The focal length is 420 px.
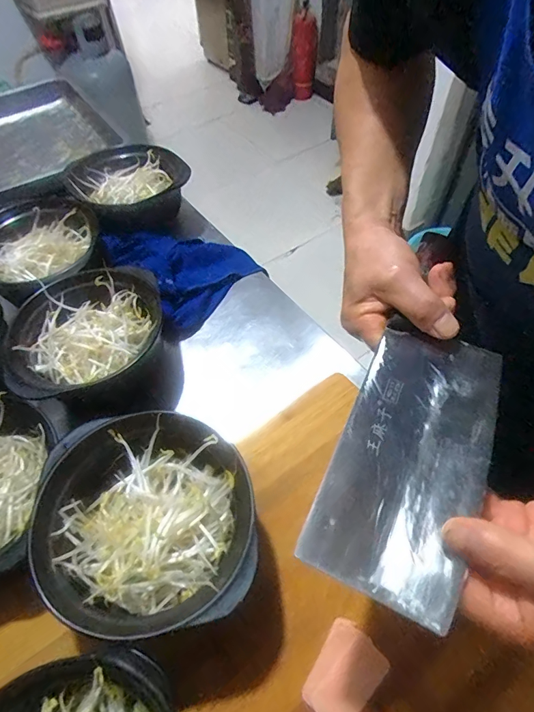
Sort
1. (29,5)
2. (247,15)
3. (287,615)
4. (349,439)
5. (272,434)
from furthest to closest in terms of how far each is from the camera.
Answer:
(247,15) > (29,5) > (272,434) > (287,615) > (349,439)

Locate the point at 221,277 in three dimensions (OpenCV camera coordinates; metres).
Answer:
(-0.066, -0.115, 0.612)

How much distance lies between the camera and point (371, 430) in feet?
0.955

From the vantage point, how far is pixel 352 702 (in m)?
0.323

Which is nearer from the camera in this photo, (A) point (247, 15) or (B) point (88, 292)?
(B) point (88, 292)

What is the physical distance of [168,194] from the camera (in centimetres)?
62.5

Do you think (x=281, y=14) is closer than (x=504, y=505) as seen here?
No

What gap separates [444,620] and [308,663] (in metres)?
0.163

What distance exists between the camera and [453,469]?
27.8cm

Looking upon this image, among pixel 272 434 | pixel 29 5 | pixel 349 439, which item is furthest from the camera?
pixel 29 5

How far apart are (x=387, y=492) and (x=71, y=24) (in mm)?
2007

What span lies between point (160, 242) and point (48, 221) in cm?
15.9

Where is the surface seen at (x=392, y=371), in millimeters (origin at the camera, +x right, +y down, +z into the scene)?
(94, 12, 316)

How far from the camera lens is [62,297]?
504 millimetres

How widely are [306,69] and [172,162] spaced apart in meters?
2.044

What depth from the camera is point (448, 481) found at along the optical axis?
0.897 ft

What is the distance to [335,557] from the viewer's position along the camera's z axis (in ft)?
0.807

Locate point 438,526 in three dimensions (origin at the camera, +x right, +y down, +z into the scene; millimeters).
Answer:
(105, 104, 258)

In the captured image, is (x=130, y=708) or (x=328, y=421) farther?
(x=328, y=421)

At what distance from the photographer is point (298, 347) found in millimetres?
590

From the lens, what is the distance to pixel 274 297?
1.982ft

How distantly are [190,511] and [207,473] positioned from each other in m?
0.056

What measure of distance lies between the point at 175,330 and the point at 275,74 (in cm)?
226.9
